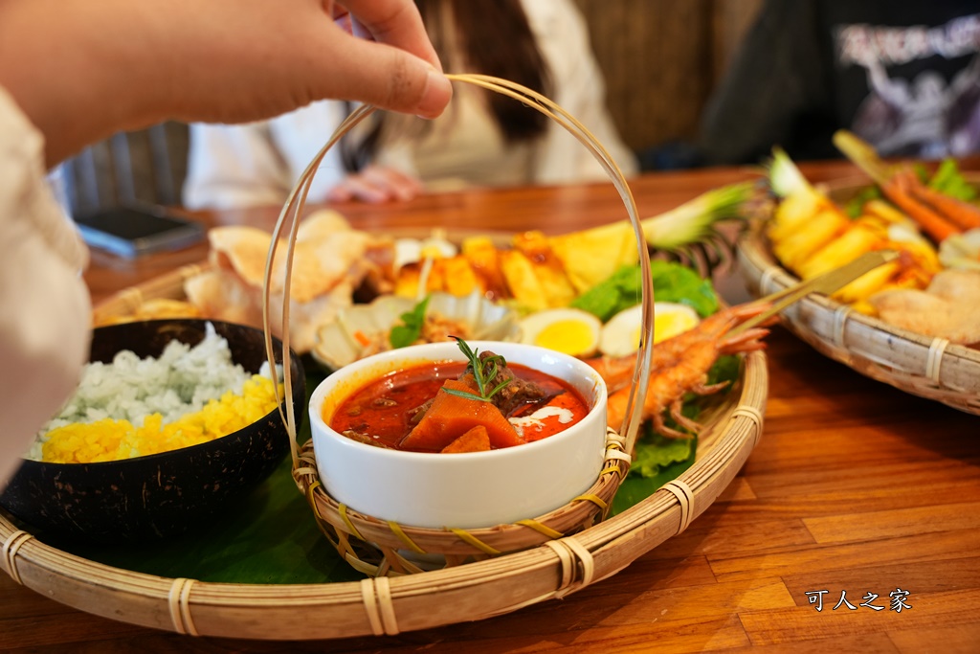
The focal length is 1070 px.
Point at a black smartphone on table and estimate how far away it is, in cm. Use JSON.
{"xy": [138, 230], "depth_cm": 85.4}
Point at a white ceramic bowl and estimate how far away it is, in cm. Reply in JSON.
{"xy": [459, 474], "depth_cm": 38.8}
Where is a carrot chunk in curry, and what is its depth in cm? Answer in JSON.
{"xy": [458, 420], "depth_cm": 40.3}
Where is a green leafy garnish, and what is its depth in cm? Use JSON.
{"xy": [663, 290], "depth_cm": 62.6}
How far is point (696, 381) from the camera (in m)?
0.512
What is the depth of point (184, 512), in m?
0.429
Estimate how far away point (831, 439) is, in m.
0.513
